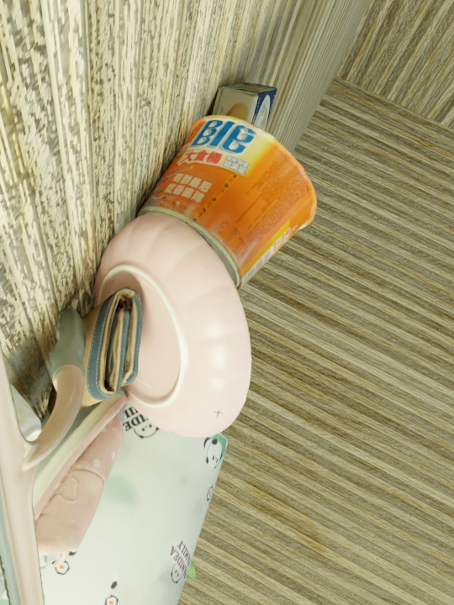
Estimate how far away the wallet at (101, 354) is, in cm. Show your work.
Opposite edges: (130, 288), (81, 407)
Actual size ≈ 10.5 cm
Apparent size = √((130 - 81)² + (407 - 288)²) = 129 px
Focal length ≈ 770 px
Distance = focal length × actual size / apparent size = 770 × 10.5 / 129 = 62.7 cm
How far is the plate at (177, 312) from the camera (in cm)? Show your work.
Opposite edges: (139, 216), (214, 435)
Actual size ≈ 19.1 cm
Apparent size = √((214 - 139)² + (435 - 216)²) = 231 px
Distance = focal length × actual size / apparent size = 770 × 19.1 / 231 = 63.7 cm
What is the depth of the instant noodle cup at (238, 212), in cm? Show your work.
Opposite edges: (190, 131), (310, 222)
Actual size ≈ 14.5 cm
Apparent size = √((310 - 190)² + (222 - 131)²) = 151 px
Distance = focal length × actual size / apparent size = 770 × 14.5 / 151 = 73.9 cm
